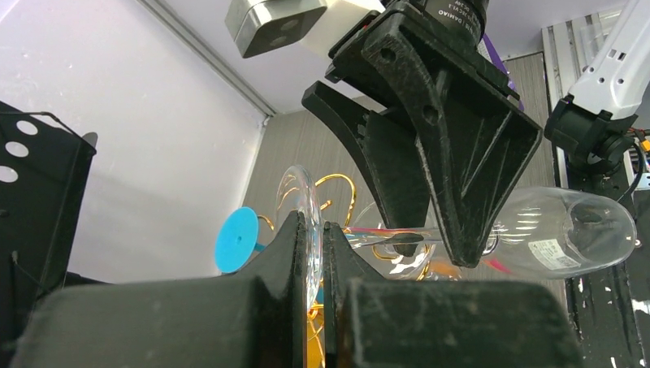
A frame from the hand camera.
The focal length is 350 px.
Guess how far the spot at pixel column 409, row 65 is from the lens. Tell me briefly.
About 15 cm from the camera.
Has the spot at pixel column 71, row 177 got more than 100 cm of space between it and the camera?
No.
What distance is the spot at pixel column 62, row 253 from the camera at? Answer in a sentence.
That's 36 cm.
By how much does the camera's distance to the spot at pixel column 223, row 79 exceed its distance to the spot at pixel column 123, row 104? Tell me briefly.
Around 23 cm, I think.
